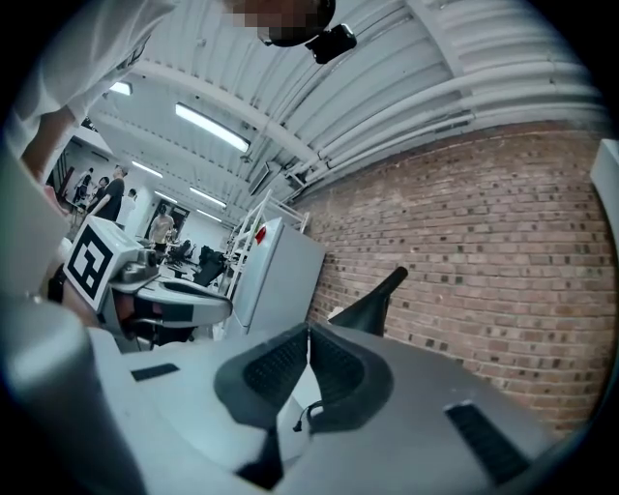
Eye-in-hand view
- camera range to the surface at 257,190: 2.8 m
- the surface at 379,148 camera distance: 1.2 m
- the surface at 430,309 distance to camera: 0.6 m
- the surface at 349,157 camera range: 1.4 m
- far object the surface at 344,281 vs the surface at 240,191: the surface at 240,191
- sensor-to-surface at 379,192 distance: 1.2 m
